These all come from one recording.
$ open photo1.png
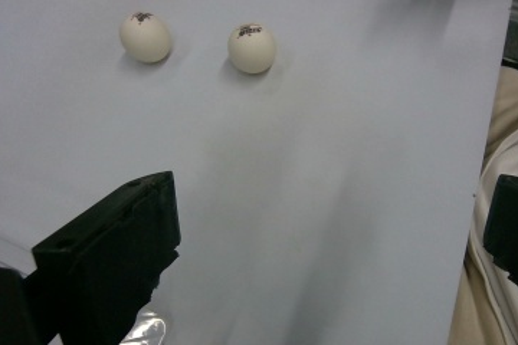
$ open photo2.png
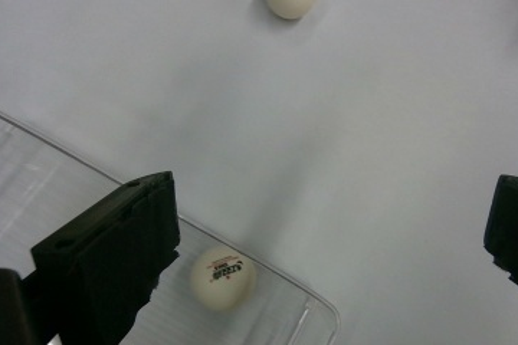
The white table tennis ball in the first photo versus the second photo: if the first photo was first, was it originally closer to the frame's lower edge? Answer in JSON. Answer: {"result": "no"}
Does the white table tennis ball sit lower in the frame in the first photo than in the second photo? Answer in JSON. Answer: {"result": "no"}
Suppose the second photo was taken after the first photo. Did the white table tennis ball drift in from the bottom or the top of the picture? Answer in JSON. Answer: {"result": "the top"}
